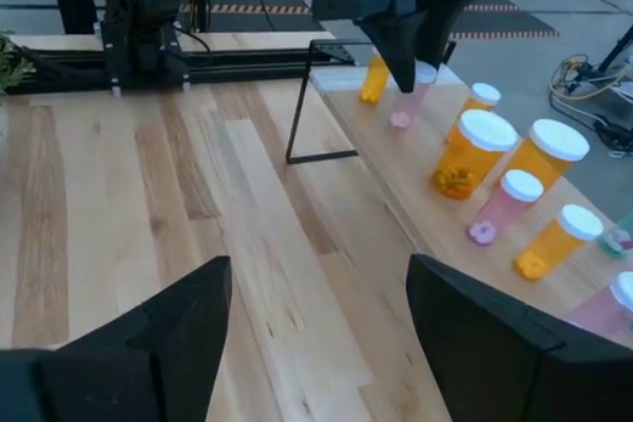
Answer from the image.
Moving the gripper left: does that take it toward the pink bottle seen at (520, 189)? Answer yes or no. No.
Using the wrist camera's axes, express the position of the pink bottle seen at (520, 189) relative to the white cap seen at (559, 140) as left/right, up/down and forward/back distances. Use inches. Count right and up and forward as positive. (-2.3, -1.6, -1.7)
